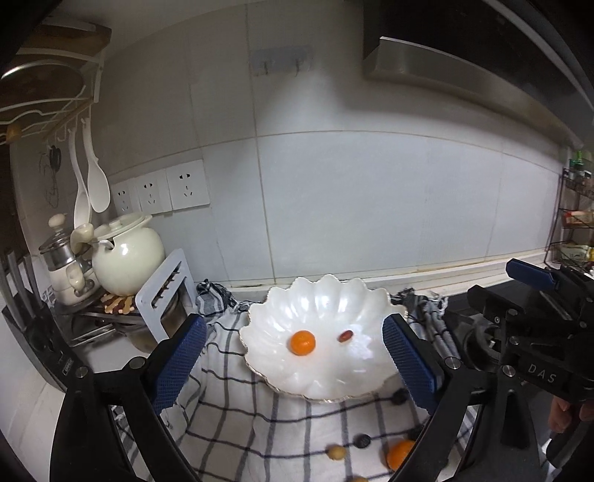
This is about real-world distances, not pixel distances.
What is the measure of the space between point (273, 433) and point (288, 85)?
0.551 m

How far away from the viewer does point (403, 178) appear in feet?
1.302

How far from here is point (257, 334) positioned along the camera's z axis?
14.53 inches

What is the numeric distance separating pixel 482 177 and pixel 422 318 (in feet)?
1.191

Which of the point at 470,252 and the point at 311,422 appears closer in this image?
the point at 311,422

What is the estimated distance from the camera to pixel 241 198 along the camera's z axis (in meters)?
0.418

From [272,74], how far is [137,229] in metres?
0.364

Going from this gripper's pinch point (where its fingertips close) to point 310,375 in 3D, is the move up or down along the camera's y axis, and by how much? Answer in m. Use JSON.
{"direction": "down", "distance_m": 0.164}

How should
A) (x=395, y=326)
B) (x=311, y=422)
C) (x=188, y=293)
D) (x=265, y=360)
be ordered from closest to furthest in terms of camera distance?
(x=395, y=326)
(x=311, y=422)
(x=265, y=360)
(x=188, y=293)

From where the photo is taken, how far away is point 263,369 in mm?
303

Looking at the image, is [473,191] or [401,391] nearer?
[401,391]

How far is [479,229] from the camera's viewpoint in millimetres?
444

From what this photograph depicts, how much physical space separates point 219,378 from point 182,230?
306mm

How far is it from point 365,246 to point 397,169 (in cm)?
17.2

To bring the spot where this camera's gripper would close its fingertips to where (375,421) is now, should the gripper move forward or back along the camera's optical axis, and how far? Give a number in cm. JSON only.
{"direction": "forward", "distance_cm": 11.3}

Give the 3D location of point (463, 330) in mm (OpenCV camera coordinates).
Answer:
(342, 159, 348)

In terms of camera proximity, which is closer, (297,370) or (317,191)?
(297,370)

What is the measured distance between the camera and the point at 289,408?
0.282 metres

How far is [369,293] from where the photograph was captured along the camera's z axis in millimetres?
434

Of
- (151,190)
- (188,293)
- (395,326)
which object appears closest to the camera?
(395,326)

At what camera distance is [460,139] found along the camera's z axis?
1.142 ft

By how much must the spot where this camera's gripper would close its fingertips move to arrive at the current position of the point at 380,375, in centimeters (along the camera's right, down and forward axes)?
(13.1, 15.3, 16.2)

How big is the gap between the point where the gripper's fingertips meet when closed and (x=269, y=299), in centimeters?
30.8

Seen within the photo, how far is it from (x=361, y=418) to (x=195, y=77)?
0.633 meters

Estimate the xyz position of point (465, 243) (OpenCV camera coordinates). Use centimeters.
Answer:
(43.7, -2.3, 46.2)

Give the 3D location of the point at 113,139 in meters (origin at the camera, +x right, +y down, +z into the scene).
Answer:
(-0.399, -0.248, 0.339)

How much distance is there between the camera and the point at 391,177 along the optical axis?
39.8 centimetres
